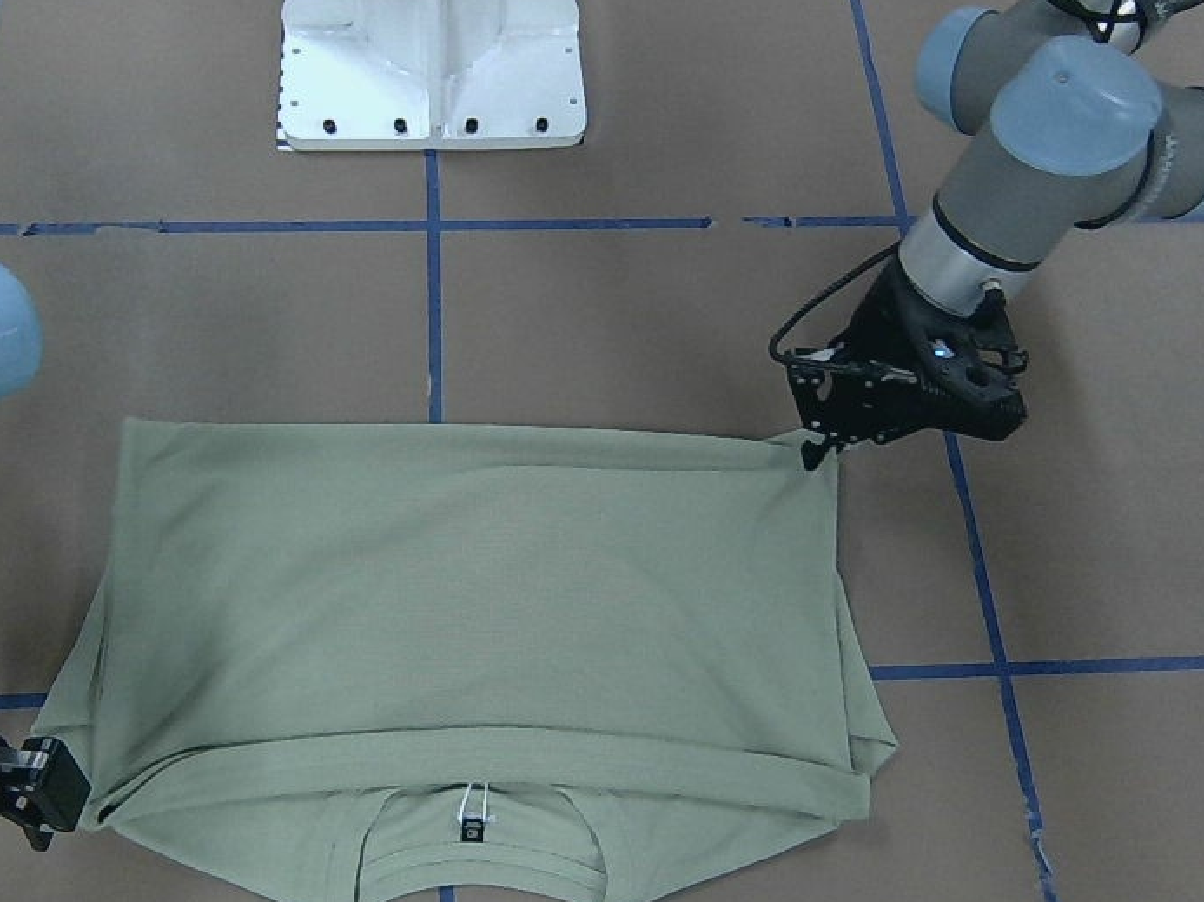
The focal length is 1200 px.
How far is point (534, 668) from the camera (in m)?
0.832
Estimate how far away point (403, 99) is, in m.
1.030
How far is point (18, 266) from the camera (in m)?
0.964
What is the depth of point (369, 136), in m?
1.021
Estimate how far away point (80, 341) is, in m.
0.936
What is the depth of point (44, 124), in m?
1.022
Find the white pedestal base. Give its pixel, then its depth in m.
(410, 19), 0.976 m
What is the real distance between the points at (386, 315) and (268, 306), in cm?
9.5
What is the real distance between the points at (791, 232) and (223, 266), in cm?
47.4
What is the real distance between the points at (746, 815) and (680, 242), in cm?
48.0
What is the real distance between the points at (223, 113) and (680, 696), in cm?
63.5
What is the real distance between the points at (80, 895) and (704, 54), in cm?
86.6
